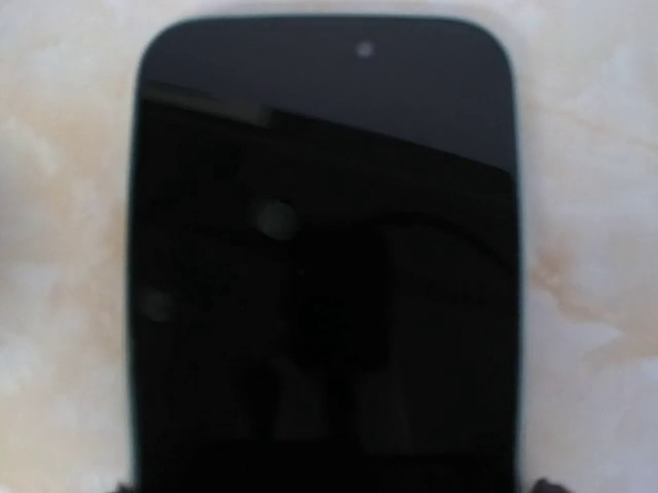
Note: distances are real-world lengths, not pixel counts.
point-to-point distance pixel (496, 250)–pixel (521, 186)	15 mm
sensor-to-pixel (650, 152) distance	100 mm
range to pixel (289, 262)	94 mm
estimated depth of pixel (521, 186)	99 mm
pixel (246, 315) z distance from camera	94 mm
